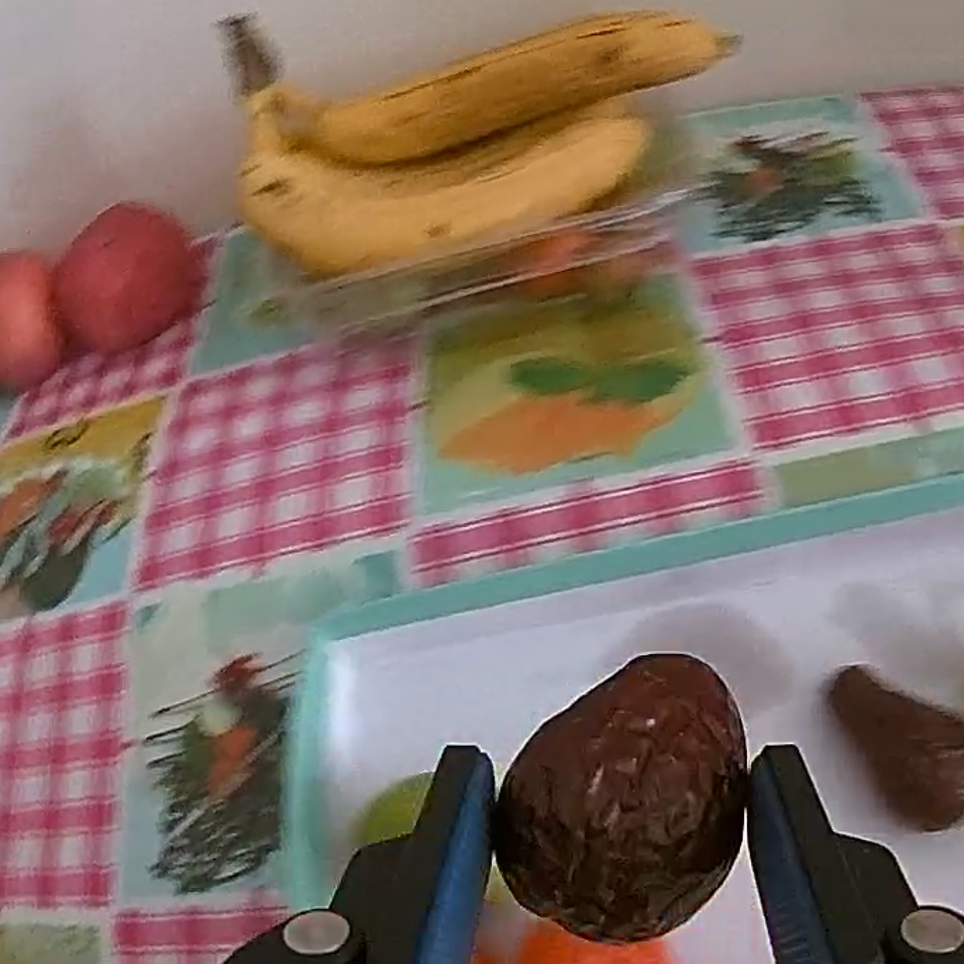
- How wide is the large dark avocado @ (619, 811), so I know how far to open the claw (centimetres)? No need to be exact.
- approx. 4 cm
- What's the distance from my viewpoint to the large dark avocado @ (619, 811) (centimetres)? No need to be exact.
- approx. 11 cm
